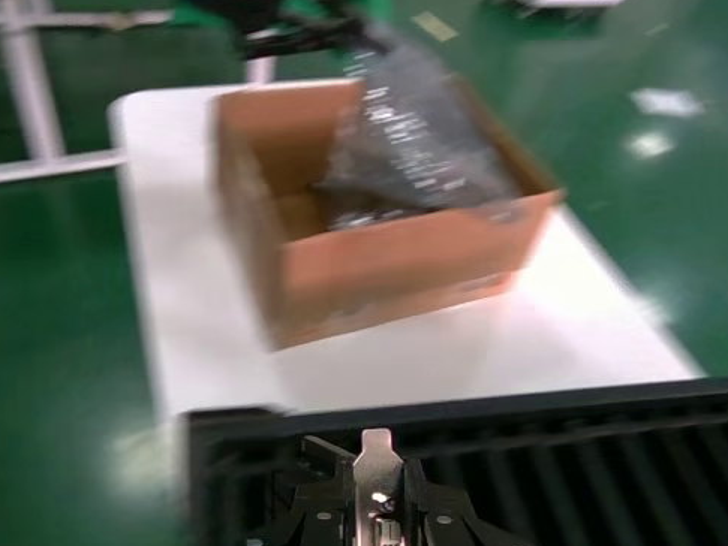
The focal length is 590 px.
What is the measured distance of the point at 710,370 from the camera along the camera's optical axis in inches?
66.46

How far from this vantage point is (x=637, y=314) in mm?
749

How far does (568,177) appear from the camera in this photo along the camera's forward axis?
222.0cm

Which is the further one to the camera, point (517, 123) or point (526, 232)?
point (517, 123)

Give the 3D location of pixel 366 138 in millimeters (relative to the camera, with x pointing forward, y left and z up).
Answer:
(422, -1, 97)

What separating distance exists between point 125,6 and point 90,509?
2185 mm

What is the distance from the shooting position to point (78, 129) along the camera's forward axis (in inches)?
75.24

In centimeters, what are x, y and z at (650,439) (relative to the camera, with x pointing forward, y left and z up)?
(49.2, -23.7, -13.7)

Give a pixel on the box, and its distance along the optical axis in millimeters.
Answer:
(390,262), 591 millimeters

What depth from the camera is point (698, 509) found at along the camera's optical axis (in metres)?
0.457

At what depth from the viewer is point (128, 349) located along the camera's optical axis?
137.7 centimetres

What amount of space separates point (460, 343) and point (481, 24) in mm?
2796

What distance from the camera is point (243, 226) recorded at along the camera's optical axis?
2.068 feet

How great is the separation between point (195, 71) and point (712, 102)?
2.460m

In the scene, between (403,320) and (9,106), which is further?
(9,106)

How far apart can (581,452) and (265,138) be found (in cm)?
48.8

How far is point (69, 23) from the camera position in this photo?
2318mm

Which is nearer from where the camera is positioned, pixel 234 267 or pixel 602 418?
pixel 602 418
